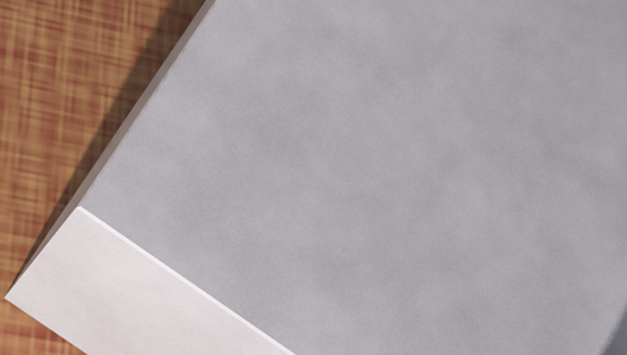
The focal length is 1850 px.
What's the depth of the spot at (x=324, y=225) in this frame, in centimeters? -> Along the camera's viewing axis, the spot at (x=324, y=225) is 56.9 centimeters out.
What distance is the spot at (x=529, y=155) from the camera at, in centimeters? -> The distance between the lens and the spot at (x=529, y=155) is 61.4 centimeters.
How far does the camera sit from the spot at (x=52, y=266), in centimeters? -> The spot at (x=52, y=266) is at a depth of 57.0 centimeters.
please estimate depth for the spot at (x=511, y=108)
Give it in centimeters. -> Relative to the camera, the spot at (x=511, y=108) sits at a depth of 61.9 centimeters.
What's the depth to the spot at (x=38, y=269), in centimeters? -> The distance from the camera to the spot at (x=38, y=269) is 57.6 centimeters.
